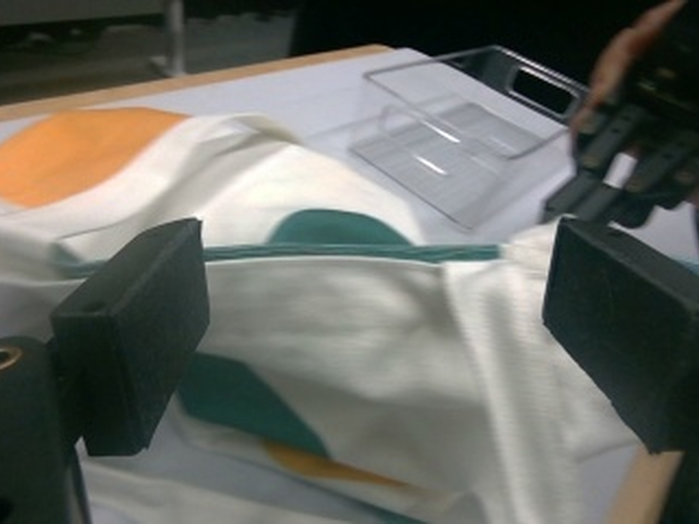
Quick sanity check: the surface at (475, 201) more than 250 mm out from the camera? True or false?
true
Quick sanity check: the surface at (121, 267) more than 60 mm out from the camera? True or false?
true
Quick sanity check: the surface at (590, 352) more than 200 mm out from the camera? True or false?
false
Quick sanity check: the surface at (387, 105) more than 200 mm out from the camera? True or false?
true
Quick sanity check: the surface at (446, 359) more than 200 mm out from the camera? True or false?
false
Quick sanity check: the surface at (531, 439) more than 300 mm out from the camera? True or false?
false
